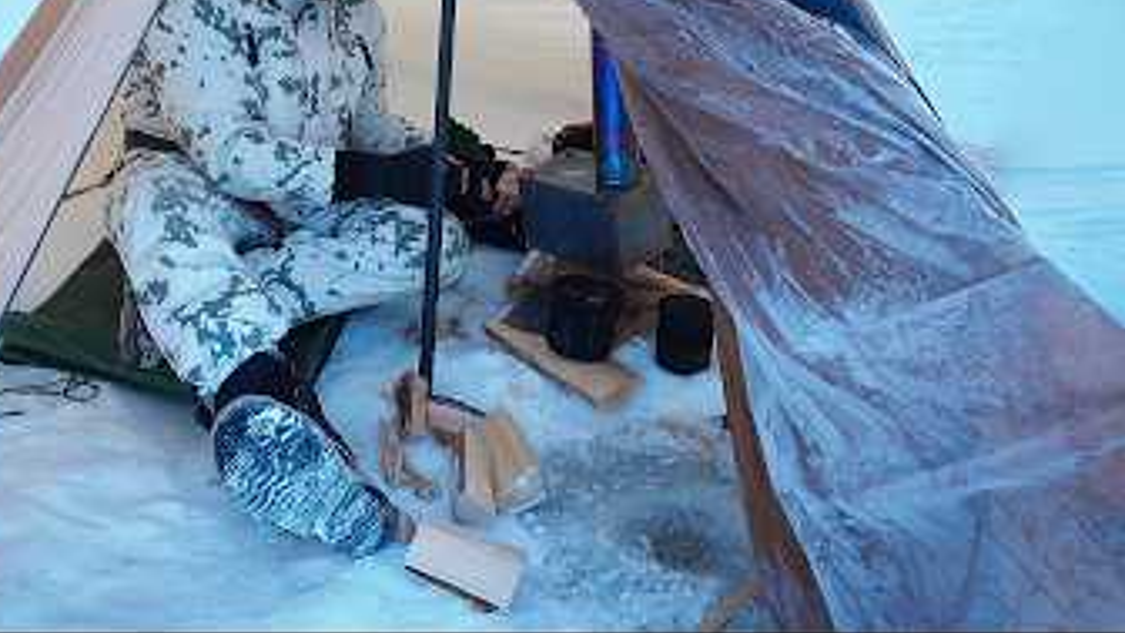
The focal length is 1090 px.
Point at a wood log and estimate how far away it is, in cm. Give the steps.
Pixel: (564, 370)
Endpoints: (487, 329), (631, 393)
Apparent span = √((631 - 487)² + (393 - 329)²) = 158 px
Physical span ≈ 26.8 cm
Distance from the camera = focal length · physical span / apparent span = 1090 · 26.8 / 158 = 184.9 cm
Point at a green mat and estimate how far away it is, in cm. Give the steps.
Pixel: (98, 339)
Endpoints: (1, 323), (329, 349)
Apparent span = √((329 - 1)² + (349 - 323)²) = 329 px
Physical span ≈ 57.5 cm
Distance from the camera = focal length · physical span / apparent span = 1090 · 57.5 / 329 = 190.5 cm
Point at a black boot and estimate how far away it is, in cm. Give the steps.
Pixel: (292, 460)
Endpoints: (226, 380), (369, 550)
Apparent span = √((369 - 226)² + (550 - 380)²) = 222 px
Physical span ≈ 30.0 cm
Distance from the camera = focal length · physical span / apparent span = 1090 · 30.0 / 222 = 147.3 cm
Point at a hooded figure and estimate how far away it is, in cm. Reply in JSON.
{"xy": [276, 175], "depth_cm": 174.4}
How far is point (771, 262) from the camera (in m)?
1.30
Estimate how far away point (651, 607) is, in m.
1.44
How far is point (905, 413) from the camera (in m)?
1.27
